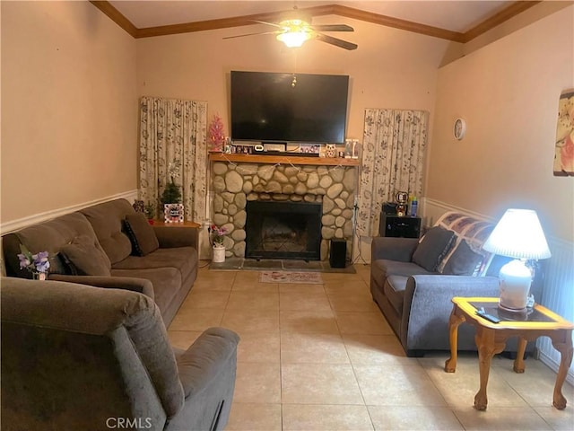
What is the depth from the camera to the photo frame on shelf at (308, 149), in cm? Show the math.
Edge pixels: (299, 147), (320, 149)
Physical span across the view: about 28.2 cm
Apparent span = sqrt((320 - 299)^2 + (149 - 147)^2) = 21 px
Focal length: about 410 px
Depth = focal length * physical span / apparent span = 410 * 28.2 / 21 = 550.6 cm
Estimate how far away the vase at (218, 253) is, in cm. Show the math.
Edge pixels: (218, 244), (218, 263)
Physical span across the view: about 25.8 cm
Apparent span = 263 - 244 = 19 px
Depth = focal length * physical span / apparent span = 410 * 25.8 / 19 = 556.7 cm
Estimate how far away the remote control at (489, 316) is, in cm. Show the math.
Edge pixels: (476, 310), (499, 322)
Physical span across the view: about 15.4 cm
Apparent span = sqrt((499 - 476)^2 + (322 - 310)^2) = 26 px
Depth = focal length * physical span / apparent span = 410 * 15.4 / 26 = 242.8 cm
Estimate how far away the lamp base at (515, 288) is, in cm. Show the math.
Edge pixels: (518, 259), (509, 310)
Physical span across the view: about 32.5 cm
Apparent span = sqrt((518 - 509)^2 + (310 - 259)^2) = 52 px
Depth = focal length * physical span / apparent span = 410 * 32.5 / 52 = 256.2 cm
